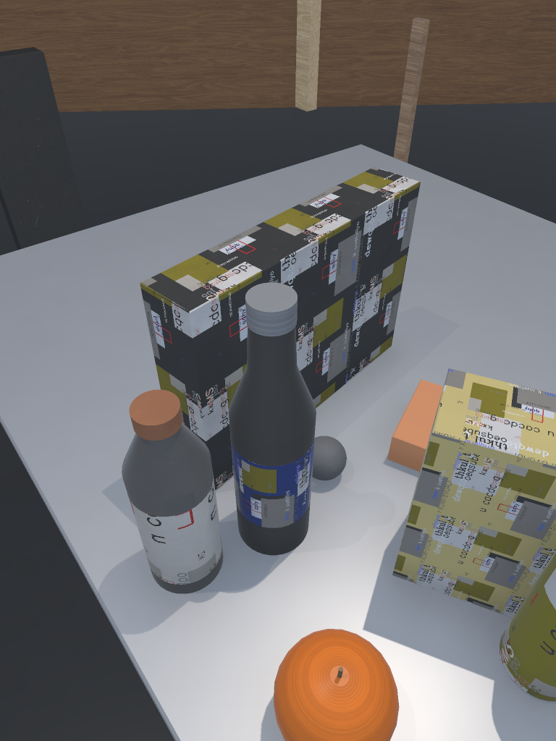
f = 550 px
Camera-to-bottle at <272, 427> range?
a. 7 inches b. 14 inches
b.
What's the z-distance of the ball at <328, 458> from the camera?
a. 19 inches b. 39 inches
a.
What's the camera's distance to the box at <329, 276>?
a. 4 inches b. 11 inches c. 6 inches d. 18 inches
d.
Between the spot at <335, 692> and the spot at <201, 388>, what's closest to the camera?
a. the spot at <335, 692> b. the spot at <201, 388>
a.
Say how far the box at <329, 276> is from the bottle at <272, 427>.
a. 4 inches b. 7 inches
b.
